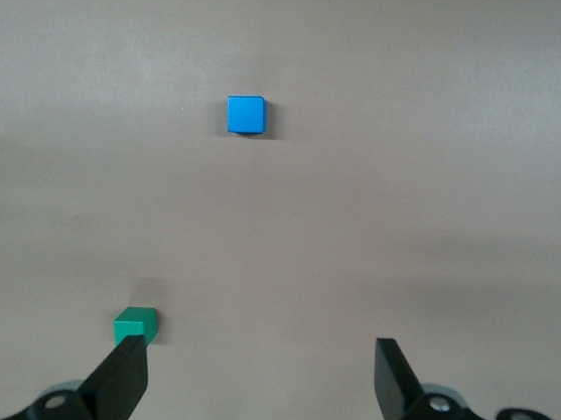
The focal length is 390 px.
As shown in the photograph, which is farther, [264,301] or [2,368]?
[2,368]

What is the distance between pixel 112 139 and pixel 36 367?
43.2 centimetres

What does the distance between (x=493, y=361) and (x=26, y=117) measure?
848 millimetres

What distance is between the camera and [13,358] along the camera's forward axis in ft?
2.281

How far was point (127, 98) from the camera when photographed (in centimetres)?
59.3

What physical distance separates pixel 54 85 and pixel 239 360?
20.83 inches

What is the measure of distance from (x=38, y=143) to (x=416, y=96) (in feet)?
1.922

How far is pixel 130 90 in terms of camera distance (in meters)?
0.590

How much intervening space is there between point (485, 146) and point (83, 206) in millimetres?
635

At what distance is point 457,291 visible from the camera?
619 mm

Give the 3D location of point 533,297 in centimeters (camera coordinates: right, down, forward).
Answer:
(40.7, 14.1, 61.2)

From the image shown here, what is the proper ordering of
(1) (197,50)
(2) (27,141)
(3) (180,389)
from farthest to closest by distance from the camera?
(3) (180,389) → (2) (27,141) → (1) (197,50)

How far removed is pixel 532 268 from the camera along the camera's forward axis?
603 mm

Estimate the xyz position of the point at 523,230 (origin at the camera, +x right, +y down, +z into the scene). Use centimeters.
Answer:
(37.8, 3.1, 59.2)

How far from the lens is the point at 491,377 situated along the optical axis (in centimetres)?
64.4

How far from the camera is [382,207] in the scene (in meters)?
0.601

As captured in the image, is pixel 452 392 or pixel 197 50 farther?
pixel 452 392

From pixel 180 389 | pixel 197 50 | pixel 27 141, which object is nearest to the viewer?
pixel 197 50

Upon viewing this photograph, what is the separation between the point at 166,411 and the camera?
27.45 inches

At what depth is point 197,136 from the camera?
59.8 centimetres

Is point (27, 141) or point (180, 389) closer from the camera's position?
point (27, 141)

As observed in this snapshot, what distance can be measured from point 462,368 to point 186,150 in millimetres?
576

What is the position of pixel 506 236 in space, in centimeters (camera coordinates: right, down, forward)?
(35.2, 4.1, 59.6)
